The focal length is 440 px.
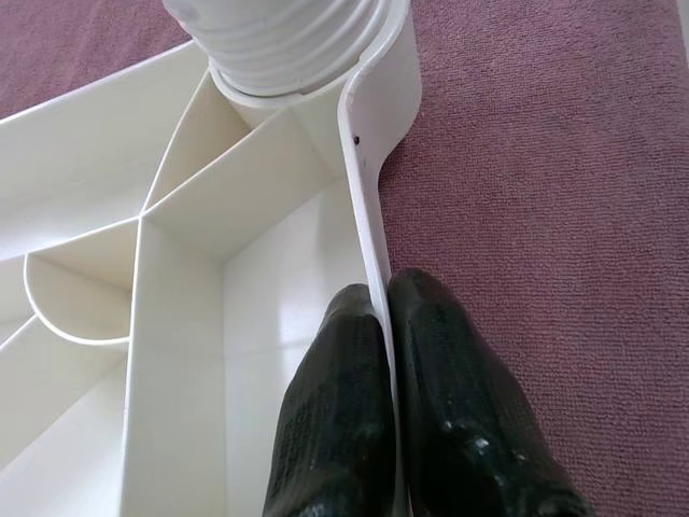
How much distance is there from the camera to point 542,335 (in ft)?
0.384

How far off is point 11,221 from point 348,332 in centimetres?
23.5

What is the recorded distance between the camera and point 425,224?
0.468ft

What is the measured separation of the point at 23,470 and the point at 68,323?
3.01 inches

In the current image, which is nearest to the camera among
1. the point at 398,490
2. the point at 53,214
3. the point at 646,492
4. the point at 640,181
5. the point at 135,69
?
the point at 398,490

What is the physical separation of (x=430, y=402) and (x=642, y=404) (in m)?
0.075

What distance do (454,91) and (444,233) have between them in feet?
0.180

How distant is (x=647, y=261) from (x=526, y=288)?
31mm

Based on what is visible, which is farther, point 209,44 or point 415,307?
point 209,44

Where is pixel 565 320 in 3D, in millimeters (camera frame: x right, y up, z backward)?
(58, -17, -116)

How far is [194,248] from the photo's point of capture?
160 millimetres

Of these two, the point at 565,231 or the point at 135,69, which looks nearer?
the point at 565,231

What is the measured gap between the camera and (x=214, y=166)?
0.138 m

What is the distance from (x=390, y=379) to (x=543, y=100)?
0.391 feet

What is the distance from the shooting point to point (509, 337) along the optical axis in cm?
12.0

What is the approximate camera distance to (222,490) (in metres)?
0.131

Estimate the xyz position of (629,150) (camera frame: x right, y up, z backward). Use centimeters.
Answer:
(8.2, 3.1, -12.9)

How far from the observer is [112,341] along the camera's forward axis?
0.444 ft

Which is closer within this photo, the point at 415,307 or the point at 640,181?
the point at 415,307

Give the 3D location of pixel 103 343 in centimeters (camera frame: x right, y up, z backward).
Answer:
(-7.7, -2.7, -13.7)

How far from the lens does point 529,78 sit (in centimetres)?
14.9

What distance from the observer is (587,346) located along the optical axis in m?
0.112

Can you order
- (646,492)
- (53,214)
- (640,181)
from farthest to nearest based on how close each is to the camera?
(53,214), (640,181), (646,492)
